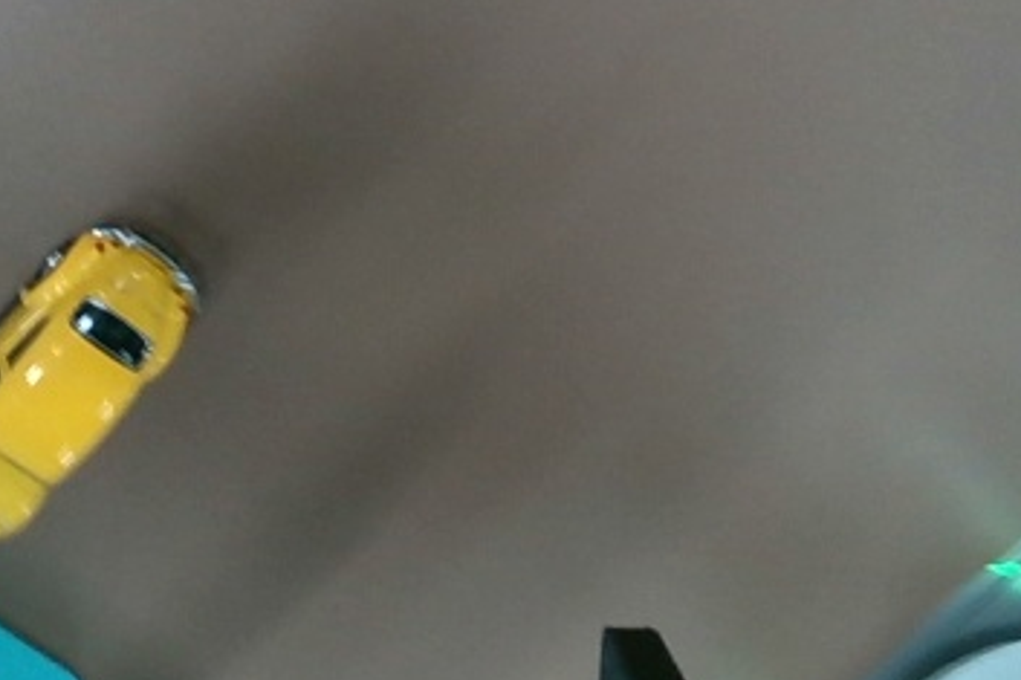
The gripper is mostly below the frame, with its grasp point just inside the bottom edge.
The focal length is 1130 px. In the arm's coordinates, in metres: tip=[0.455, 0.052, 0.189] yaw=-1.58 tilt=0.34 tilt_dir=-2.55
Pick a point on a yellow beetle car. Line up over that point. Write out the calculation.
Yellow beetle car: at (99, 319)
Going straight down, the gripper lands at: (181, 198)
Error right in the picture ≈ -0.028 m
Error up in the picture ≈ -0.023 m
Picture right, in the arm's axes = (cos(yaw), sin(yaw)) = (cos(-1.58), sin(-1.58)) = (-0.009, -1.000)
Picture up, in the arm's axes = (-sin(yaw), cos(yaw)) = (1.000, -0.009)
Move = error right × picture right + error up × picture up = -0.028 × (-0.009, -1.000) + (-0.023) × (1.000, -0.009) = (-0.023, 0.028) m
Target = tip + move = (0.455, 0.052) + (-0.023, 0.028) = (0.432, 0.080) m
Length of the move = √((-0.023)² + 0.028²) = 0.036 m
Lined up to begin with (within 0.02 m)? 0.036 ≥ 0.02, so no
